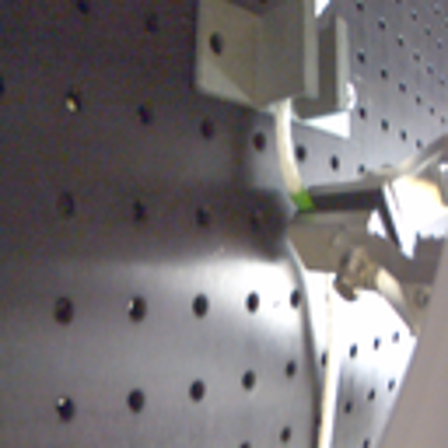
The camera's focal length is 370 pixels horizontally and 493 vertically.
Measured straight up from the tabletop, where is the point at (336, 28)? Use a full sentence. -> Measured up from the tabletop, the point at (336, 28) is at 1.1 in.
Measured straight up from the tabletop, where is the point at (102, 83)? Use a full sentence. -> Relative to the tabletop, the height of the point at (102, 83) is 0.0 in.
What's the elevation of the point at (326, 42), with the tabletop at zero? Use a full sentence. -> Measured up from the tabletop, the point at (326, 42) is at 0.9 in.
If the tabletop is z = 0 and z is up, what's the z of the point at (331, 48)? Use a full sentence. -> The point at (331, 48) is 1.0 in above the tabletop.
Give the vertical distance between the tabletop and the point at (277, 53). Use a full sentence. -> Relative to the tabletop, the height of the point at (277, 53) is 0.6 in.
